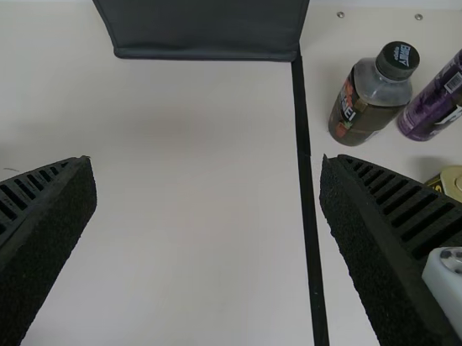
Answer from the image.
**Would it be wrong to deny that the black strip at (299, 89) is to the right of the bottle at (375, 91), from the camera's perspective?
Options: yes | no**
no

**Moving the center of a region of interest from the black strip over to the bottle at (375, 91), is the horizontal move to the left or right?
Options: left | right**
right

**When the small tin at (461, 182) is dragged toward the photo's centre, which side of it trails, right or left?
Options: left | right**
right

